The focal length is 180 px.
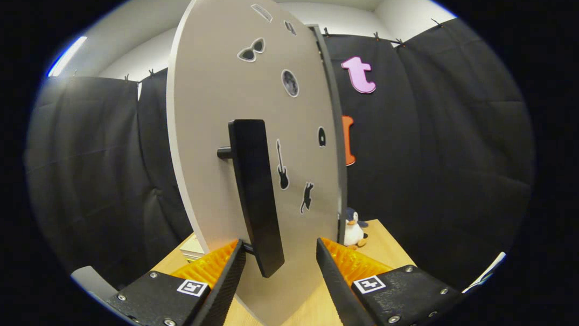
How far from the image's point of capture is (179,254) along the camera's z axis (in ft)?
1.981

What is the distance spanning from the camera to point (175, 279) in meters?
0.057

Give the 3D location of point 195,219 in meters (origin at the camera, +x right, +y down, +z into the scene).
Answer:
(-0.064, 0.044, 0.104)

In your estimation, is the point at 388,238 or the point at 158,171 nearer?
the point at 388,238

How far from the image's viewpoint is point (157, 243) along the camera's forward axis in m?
0.734

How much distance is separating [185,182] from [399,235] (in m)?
1.202

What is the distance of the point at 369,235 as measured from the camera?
26.96 inches

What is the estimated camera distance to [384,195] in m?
0.848

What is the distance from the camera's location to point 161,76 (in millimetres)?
736

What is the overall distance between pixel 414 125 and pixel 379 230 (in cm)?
65.4

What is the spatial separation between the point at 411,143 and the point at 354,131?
0.351m

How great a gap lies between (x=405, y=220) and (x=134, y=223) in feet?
5.316

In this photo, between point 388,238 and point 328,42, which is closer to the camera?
point 388,238

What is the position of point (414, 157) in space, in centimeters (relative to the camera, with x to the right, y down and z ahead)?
(69.2, -4.1, 79.3)

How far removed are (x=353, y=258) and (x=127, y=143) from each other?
1.199 meters

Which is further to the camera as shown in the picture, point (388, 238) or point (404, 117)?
point (404, 117)

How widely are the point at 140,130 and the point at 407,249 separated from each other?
6.388 feet

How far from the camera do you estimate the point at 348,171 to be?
849 millimetres

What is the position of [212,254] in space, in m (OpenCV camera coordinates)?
(-0.055, 0.077, 0.104)

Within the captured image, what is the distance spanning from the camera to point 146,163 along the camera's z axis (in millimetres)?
792

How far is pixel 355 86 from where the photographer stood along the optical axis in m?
0.777
